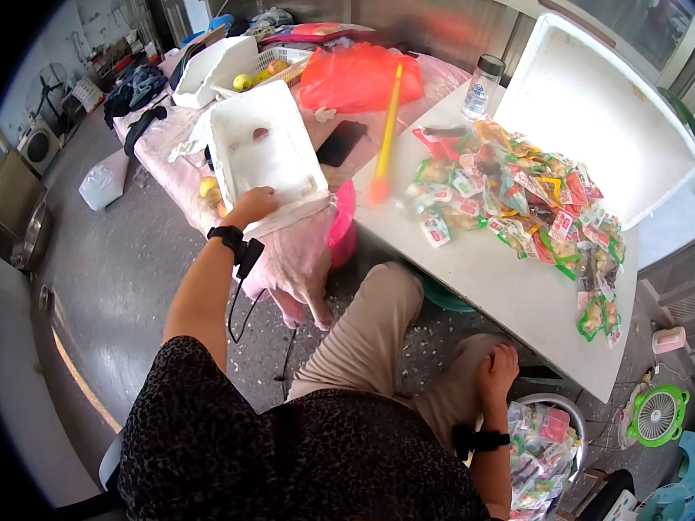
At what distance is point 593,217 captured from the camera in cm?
44.2

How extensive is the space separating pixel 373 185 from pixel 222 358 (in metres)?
0.413

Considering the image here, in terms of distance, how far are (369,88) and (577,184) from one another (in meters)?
0.649

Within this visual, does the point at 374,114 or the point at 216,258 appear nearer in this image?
the point at 216,258

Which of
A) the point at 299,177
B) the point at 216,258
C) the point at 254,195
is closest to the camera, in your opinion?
the point at 216,258

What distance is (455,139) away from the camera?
1.779 feet

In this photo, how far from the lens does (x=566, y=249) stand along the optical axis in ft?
1.431

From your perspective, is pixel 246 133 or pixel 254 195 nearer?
pixel 254 195

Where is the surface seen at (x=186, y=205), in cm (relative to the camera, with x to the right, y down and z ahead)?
(-44.7, -14.9, 62.6)

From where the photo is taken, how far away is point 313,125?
2.291ft

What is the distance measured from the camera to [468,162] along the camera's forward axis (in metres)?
0.449

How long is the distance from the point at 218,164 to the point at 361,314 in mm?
438

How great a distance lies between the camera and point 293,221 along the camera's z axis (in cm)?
54.5

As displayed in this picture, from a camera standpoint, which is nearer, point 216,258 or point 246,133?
point 216,258

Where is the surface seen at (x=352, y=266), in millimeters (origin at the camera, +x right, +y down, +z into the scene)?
(18, 20, 884)

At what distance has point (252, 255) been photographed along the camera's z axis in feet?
1.450

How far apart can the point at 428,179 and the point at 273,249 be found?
0.349m

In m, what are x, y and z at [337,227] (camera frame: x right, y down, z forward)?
(-0.020, -0.064, 0.510)

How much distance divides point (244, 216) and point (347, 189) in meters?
0.212

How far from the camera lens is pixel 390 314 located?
47.2cm

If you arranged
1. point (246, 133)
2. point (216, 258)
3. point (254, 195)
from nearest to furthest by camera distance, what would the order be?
point (216, 258) < point (254, 195) < point (246, 133)

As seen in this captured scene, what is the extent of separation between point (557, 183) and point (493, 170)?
0.616 feet

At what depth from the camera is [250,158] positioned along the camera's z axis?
0.614 m
